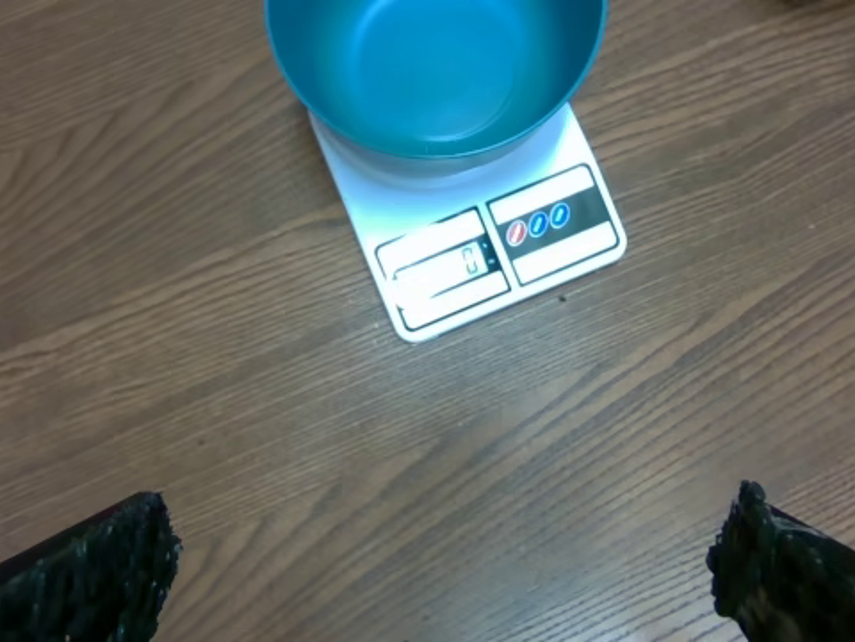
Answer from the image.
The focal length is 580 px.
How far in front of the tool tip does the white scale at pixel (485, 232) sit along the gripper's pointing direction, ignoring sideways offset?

0.267 m

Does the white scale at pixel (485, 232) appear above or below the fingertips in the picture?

above

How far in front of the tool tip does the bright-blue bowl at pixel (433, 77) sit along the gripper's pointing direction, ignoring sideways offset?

0.301 m

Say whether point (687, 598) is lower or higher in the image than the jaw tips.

lower

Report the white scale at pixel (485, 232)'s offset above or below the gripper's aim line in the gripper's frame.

down by 0.033 m

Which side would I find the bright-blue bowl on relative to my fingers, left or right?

left

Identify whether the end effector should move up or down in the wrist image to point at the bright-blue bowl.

up

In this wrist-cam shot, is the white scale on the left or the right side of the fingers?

right

